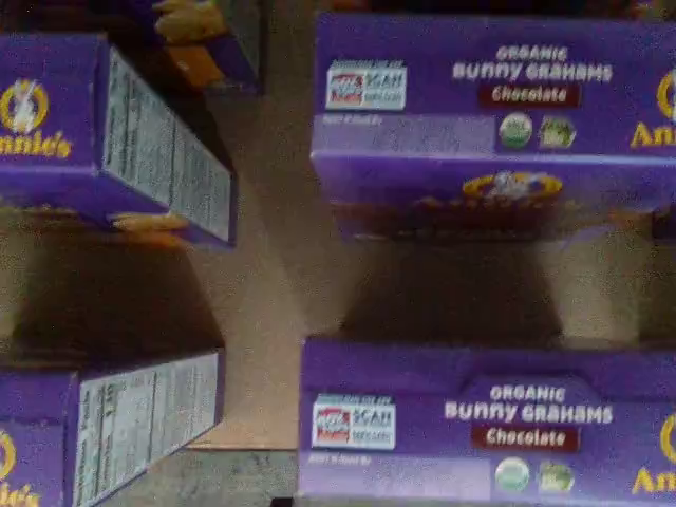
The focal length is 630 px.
The range offset of the point at (270, 232) beyond the point at (577, 206) is 5.8 inches.
The range offset of the point at (128, 68) beyond the point at (457, 357) is 1.4 inches.
The range offset of the point at (657, 313) beyond the point at (35, 472) is 7.4 inches.
A string stretched from the point at (270, 232) to the point at (657, 313) would measure 9.4 inches.
